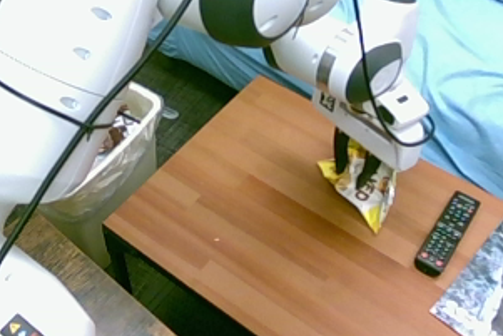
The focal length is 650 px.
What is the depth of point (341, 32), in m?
0.84
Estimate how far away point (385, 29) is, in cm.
84.2
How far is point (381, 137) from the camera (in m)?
0.96
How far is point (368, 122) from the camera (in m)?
0.98
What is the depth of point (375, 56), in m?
0.82
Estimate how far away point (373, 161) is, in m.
1.01
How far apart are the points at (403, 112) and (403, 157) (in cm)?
6.9
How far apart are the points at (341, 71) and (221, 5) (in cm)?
39.8
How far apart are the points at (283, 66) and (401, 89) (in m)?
0.18
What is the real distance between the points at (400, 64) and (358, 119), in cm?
15.8
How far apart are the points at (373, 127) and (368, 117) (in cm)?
1.7
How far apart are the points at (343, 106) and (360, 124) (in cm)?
4.2
